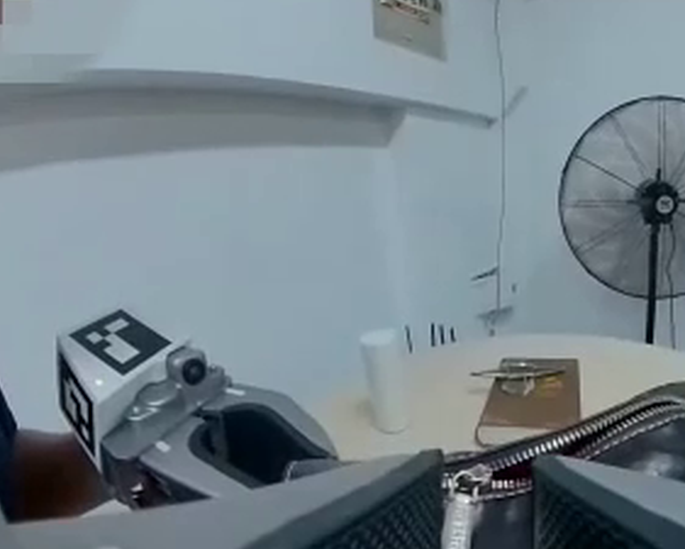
**From where this photo was taken, how far away is the standing fan near column 659, row 203, in mm? Leave out the unit.**
924

**the depth at pixel column 498, row 418, in mm? Leave out the unit.**
509

**I want to know how far pixel column 315, row 355 is from the camera. Give it in mm. Leave out the unit.**
1302

**closer one? pixel column 305, row 337 / pixel column 305, row 423**
pixel column 305, row 423

**Does the camera see pixel column 149, row 237 from a shorter distance than pixel column 503, row 23?**
yes

**Estimate depth: pixel column 283, row 206. Give it in mm. Leave out the unit.**
1207

